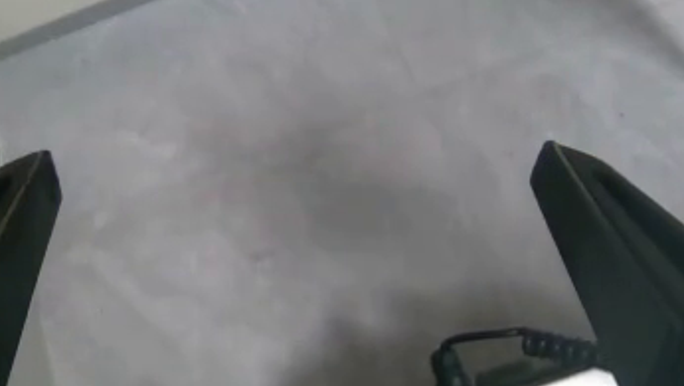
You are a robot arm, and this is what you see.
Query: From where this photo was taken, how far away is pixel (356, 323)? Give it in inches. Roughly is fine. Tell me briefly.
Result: Pixel (356, 323) is at a depth of 31 in.
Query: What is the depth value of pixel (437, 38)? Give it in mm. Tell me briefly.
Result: From the lens, pixel (437, 38) is about 903 mm away.
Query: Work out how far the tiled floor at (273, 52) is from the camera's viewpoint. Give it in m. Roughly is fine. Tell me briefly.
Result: The tiled floor at (273, 52) has a depth from the camera of 0.90 m.
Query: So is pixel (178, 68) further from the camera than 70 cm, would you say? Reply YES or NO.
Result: YES
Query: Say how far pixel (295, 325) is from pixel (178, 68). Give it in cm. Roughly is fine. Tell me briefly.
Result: Pixel (295, 325) and pixel (178, 68) are 40 cm apart.
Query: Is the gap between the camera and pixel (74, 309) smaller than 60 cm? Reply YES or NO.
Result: NO
